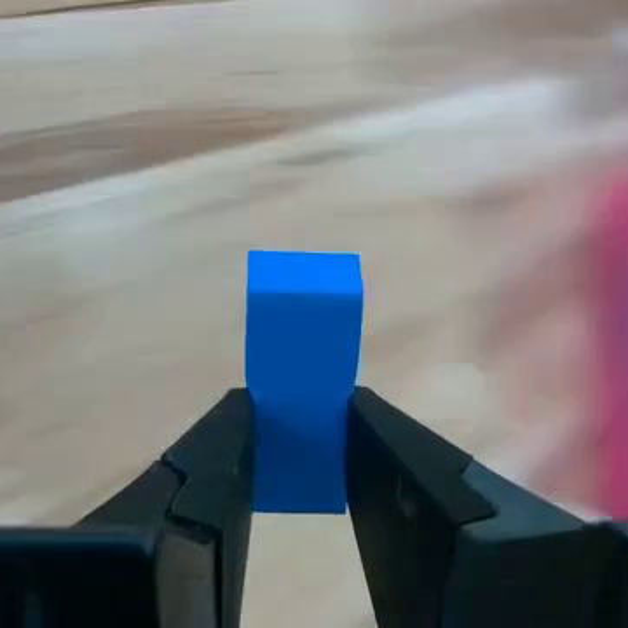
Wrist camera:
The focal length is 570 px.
Question: Depth to the small blue eraser located at (x=306, y=285), please.
A) 4.7 cm
B) 10.0 cm
Answer: B) 10.0 cm

Question: length the small blue eraser located at (x=306, y=285) please
A) 2.0 cm
B) 3.2 cm
C) 4.9 cm
D) 7.7 cm
Answer: C) 4.9 cm

Question: need width of the small blue eraser located at (x=306, y=285)
Answer: 2.0 cm.

